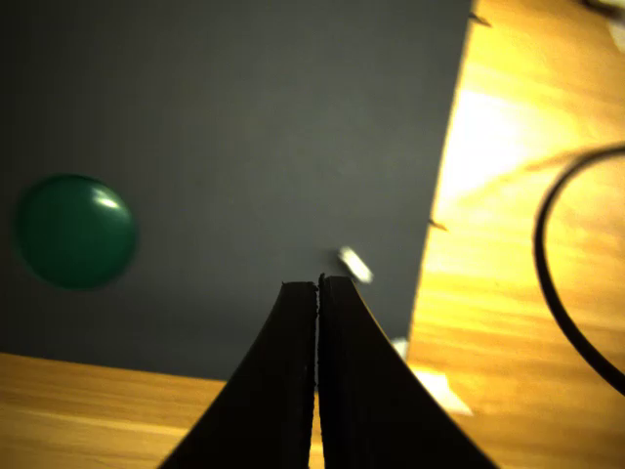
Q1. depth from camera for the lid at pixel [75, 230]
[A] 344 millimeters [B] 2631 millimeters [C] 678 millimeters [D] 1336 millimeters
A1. A

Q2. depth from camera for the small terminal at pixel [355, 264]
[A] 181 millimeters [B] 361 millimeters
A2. B

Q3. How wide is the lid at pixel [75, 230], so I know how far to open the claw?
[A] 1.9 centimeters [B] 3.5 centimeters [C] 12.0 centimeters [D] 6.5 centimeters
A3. D

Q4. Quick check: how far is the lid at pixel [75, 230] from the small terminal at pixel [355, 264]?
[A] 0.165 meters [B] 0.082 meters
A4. A

